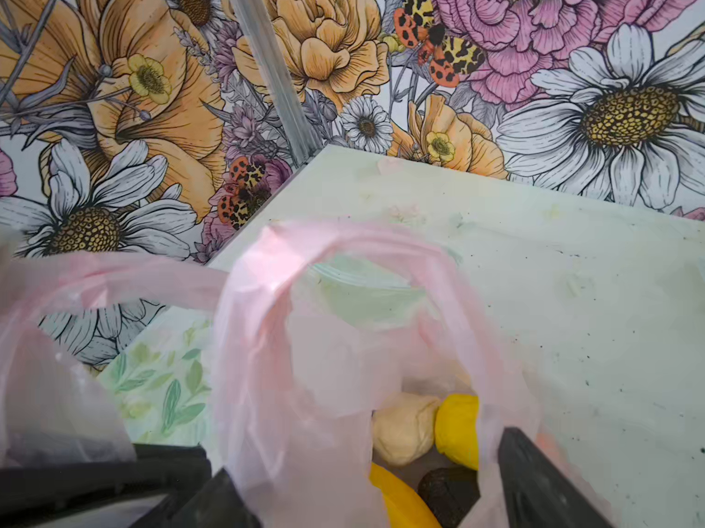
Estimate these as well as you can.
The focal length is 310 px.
sideways offset the fake fruits at (403, 434) vs gripper
(in mm)
Right by 19 mm.
Guess how far the fake fruits at (403, 434) is from the lens.
A) 497 mm B) 309 mm
B
